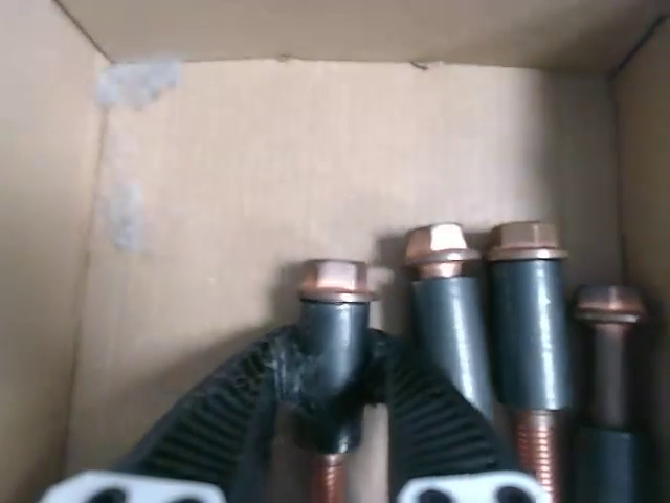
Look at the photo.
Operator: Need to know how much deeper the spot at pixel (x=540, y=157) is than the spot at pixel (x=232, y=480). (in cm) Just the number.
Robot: 7.4
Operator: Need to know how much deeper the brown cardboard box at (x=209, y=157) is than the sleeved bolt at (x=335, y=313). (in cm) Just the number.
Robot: 4.1
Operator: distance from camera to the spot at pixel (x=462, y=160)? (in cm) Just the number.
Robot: 15.2
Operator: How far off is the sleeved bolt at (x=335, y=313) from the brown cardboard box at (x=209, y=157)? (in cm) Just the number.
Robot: 7.4
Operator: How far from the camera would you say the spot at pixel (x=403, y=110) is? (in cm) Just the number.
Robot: 15.6
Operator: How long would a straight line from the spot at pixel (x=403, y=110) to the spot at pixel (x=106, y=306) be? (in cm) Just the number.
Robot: 11.3
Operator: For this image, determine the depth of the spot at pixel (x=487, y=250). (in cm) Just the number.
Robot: 14.2
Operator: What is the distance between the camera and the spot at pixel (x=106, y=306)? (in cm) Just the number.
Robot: 14.7
